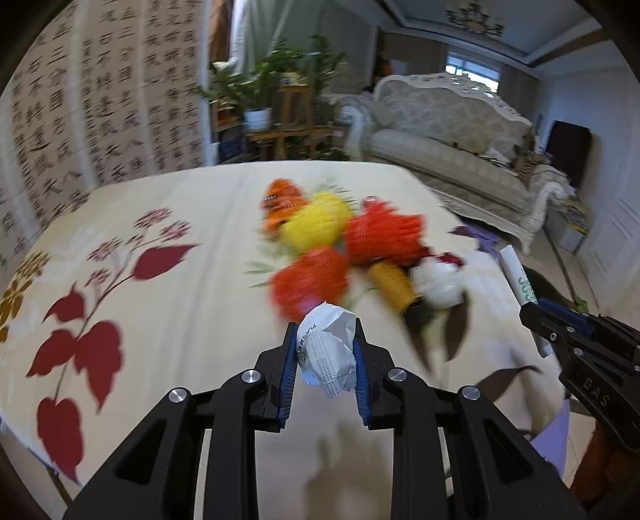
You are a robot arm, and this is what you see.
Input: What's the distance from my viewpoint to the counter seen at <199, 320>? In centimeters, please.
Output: around 17.6 centimeters
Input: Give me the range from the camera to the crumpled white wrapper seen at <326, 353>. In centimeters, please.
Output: around 9.0 centimeters
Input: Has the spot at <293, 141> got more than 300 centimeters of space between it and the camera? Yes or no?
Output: no
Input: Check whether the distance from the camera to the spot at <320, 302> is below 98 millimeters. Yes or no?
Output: no
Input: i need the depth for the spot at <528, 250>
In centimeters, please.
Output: around 138.3 centimeters
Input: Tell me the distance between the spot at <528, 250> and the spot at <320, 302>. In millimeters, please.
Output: around 1993 millimeters
